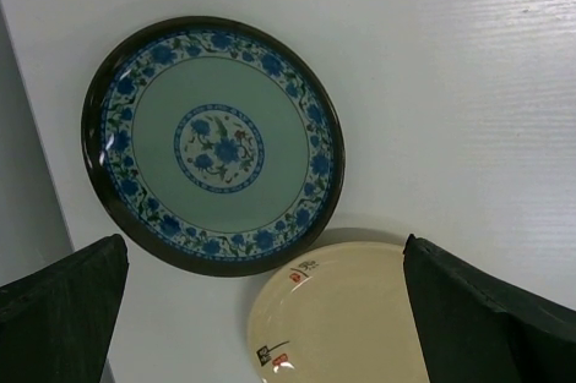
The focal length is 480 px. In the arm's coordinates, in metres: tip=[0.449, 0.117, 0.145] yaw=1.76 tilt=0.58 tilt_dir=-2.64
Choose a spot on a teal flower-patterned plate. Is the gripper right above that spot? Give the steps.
Teal flower-patterned plate: pixel (213, 145)
Going straight down, the gripper lands at: (316, 152)
Gap right in the picture ≈ -0.060 m
Gap up in the picture ≈ 0.001 m
Picture right, in the arm's axes = (cos(yaw), sin(yaw)) = (cos(1.76), sin(1.76)) = (-0.188, 0.982)
Picture up, in the arm's axes = (-sin(yaw), cos(yaw)) = (-0.982, -0.188)
Move = gap right × picture right + gap up × picture up = -0.060 × (-0.188, 0.982) + 0.001 × (-0.982, -0.188) = (0.010, -0.059) m
Target = tip + move = (0.449, 0.117) + (0.010, -0.059) = (0.459, 0.058) m
Length of the move = √(0.010² + (-0.059)²) = 0.060 m
Lined up (within 0.02 m)? 0.060 ≥ 0.02, so no
